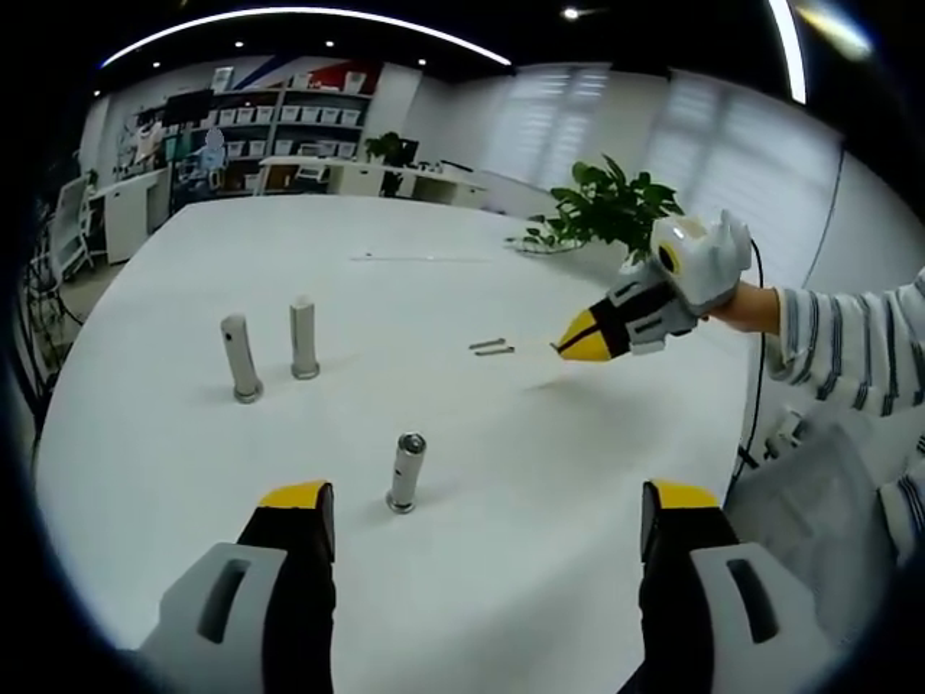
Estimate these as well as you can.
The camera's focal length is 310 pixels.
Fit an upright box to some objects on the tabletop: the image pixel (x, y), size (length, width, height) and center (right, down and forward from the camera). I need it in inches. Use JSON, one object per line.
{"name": "metal cylinder", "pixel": [411, 447], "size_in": [0.6, 0.4, 2.5], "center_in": [-1.3, 2.8, 6.0]}

